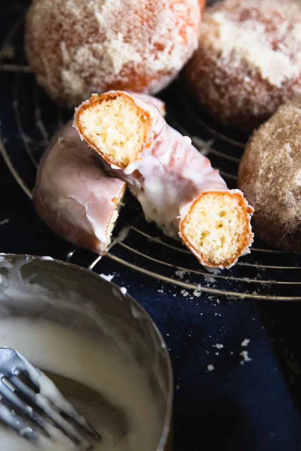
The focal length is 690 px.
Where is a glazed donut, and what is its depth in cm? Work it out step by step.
Pixel: (167, 176)
Endpoints: (91, 96), (243, 253)
Span in the image = sqrt((243 - 91)^2 + (253 - 96)^2) = 219 px
Real span ≈ 8.7 cm
Distance = focal length * real span / span in the image = 690 * 8.7 / 219 = 27.4 cm
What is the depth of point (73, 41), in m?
0.305
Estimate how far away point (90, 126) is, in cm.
27.4
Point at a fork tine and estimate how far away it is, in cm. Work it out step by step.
Pixel: (53, 402)
Endpoints: (16, 371), (99, 435)
Span in the image = sqrt((99 - 16)^2 + (435 - 371)^2) = 105 px
Real span ≈ 3.8 cm
Distance = focal length * real span / span in the image = 690 * 3.8 / 105 = 25.0 cm
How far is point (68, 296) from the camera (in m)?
0.262
